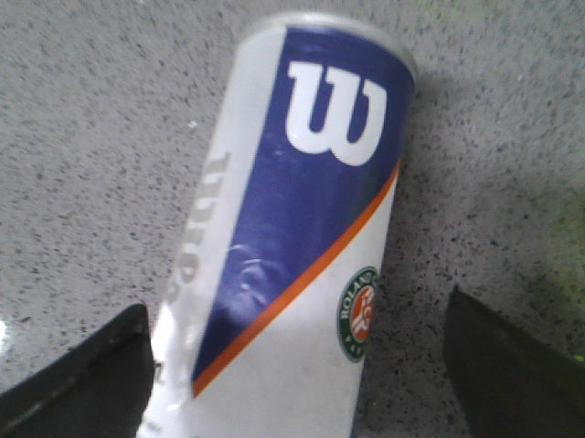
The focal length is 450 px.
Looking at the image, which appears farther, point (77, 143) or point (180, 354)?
point (77, 143)

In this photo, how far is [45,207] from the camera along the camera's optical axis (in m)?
0.242

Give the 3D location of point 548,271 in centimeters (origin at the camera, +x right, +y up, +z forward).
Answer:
(10.3, -2.5, 18.1)

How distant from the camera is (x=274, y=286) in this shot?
13.1cm

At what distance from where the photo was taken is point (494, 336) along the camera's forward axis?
0.297 feet

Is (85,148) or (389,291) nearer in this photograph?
(389,291)

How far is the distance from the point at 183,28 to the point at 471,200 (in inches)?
7.10

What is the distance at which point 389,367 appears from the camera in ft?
0.603

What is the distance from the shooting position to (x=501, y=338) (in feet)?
0.291

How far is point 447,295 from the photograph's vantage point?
0.187m

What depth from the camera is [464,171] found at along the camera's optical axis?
0.199 m

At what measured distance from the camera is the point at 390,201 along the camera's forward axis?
0.156m

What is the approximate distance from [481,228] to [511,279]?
23 mm

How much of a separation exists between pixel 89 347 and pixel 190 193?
0.139 metres

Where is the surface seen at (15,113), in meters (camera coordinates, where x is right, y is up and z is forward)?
(-0.160, 0.055, 0.265)

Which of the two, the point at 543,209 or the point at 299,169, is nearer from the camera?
the point at 299,169

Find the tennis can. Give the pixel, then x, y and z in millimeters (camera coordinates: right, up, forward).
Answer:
(292, 237), at (1, -9, 135)

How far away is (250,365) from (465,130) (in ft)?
0.470
